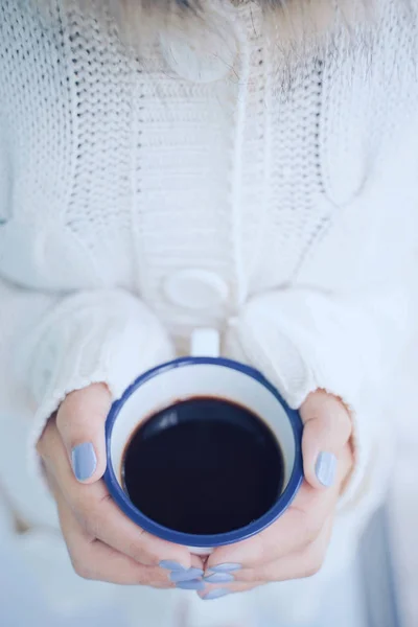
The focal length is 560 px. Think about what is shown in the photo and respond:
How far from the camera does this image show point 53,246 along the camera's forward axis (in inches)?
19.2

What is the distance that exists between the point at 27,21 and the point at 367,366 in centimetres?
41

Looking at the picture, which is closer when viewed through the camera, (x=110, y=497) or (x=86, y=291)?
(x=110, y=497)

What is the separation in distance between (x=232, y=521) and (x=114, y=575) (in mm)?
106

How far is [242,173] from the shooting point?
446 mm

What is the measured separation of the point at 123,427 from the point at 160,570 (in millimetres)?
95

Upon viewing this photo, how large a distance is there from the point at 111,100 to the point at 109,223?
106 mm

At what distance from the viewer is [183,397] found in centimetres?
41

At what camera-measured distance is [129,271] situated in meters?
0.53

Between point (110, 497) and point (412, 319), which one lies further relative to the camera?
point (412, 319)

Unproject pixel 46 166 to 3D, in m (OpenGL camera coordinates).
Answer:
(-0.12, 0.11, -0.43)

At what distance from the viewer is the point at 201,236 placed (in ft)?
1.58

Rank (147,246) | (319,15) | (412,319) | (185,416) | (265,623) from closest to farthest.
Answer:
(319,15) < (185,416) < (147,246) < (265,623) < (412,319)

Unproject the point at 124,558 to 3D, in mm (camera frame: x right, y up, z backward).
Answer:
(-59, -173, -399)

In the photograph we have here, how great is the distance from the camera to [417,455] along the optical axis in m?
0.76

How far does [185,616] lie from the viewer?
589 mm

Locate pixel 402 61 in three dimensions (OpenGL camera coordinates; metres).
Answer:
(0.14, 0.18, -0.40)

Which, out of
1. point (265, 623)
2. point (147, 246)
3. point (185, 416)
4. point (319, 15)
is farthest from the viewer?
point (265, 623)

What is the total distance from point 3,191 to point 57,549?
38 cm

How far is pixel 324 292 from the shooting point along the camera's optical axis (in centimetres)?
58

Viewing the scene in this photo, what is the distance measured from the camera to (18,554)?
2.05 feet

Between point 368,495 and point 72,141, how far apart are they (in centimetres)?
41

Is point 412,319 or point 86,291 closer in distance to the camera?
point 86,291
